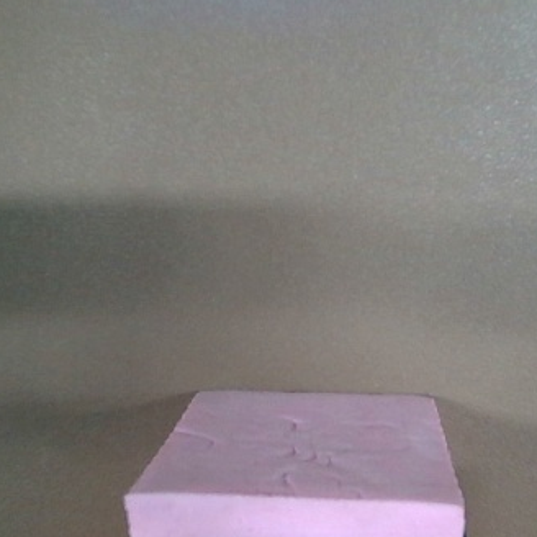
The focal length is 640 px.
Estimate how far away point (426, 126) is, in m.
0.159
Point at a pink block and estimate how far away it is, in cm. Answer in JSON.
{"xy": [298, 518], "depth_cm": 11.4}
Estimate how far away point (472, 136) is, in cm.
15.9
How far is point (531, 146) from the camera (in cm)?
15.9
